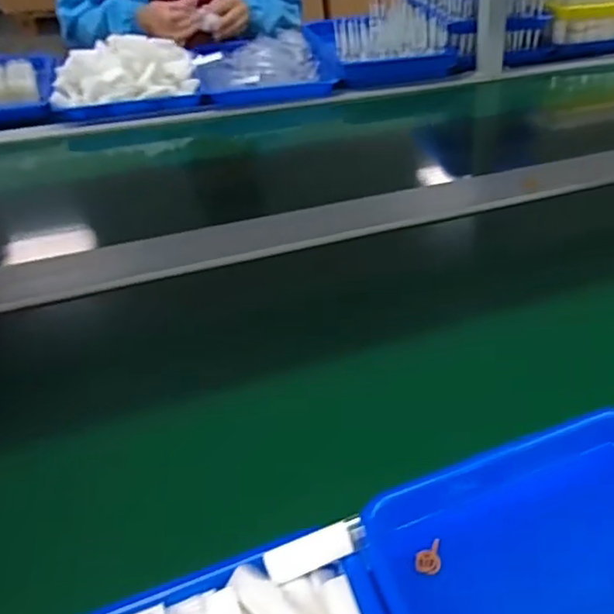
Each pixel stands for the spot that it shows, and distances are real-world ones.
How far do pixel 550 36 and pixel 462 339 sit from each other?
84.1cm

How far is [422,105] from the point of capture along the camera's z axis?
123.9cm

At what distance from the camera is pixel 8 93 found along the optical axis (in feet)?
3.755

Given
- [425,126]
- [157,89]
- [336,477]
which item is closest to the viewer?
[336,477]

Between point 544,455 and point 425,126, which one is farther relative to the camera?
point 425,126

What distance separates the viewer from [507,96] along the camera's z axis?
125.5cm

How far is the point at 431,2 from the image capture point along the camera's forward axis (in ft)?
4.246

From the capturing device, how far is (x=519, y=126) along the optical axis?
1319mm

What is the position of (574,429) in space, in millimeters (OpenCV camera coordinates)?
(214, 97, 431)

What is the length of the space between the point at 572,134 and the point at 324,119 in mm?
604

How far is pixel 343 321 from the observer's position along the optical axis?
78.4 centimetres

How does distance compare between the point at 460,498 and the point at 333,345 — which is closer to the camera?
the point at 460,498

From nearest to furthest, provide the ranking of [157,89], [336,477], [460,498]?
[460,498] → [336,477] → [157,89]

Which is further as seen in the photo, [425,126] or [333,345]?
[425,126]

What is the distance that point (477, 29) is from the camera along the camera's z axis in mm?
1170

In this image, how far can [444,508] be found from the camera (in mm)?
408

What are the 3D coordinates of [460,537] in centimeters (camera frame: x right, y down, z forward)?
(11.2, 16.6, 40.0)

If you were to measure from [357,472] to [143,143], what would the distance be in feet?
2.534

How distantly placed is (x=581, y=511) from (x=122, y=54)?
107.2cm

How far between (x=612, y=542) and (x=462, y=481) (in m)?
0.119

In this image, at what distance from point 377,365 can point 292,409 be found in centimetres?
12.3

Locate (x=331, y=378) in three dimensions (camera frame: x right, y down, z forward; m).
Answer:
(0.040, 0.096, 0.779)

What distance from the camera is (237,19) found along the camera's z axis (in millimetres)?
1399
